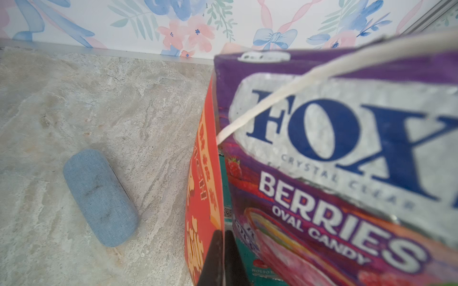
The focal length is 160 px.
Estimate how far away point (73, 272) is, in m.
0.238
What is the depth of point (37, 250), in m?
0.235
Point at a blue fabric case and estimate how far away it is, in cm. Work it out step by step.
Pixel: (110, 213)
Opposite edges: (75, 154), (126, 239)
Apparent size = √((126 - 75)² + (239 - 154)²) = 99 px
True size ≈ 15.7 cm
Distance from the camera = focal length · true size / apparent size = 160 · 15.7 / 99 = 25.4 cm
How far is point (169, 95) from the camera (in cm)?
39.7
